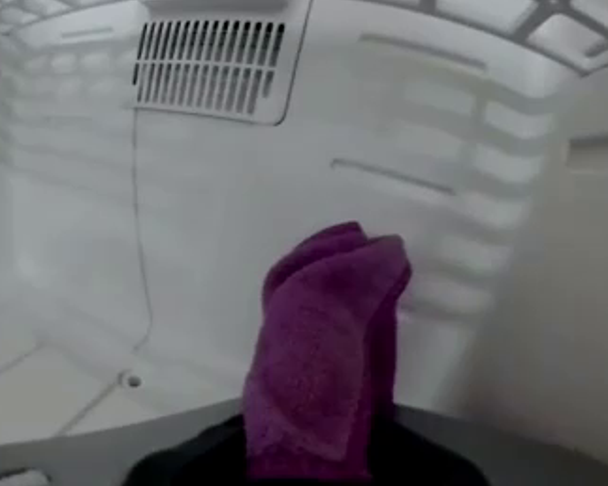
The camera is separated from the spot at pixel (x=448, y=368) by 5 inches.
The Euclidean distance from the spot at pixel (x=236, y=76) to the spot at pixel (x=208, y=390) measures 7 inches.
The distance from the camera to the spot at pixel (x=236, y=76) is 5 inches.
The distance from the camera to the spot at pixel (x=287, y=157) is 5 inches.
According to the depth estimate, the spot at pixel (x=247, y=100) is 5 inches from the camera.
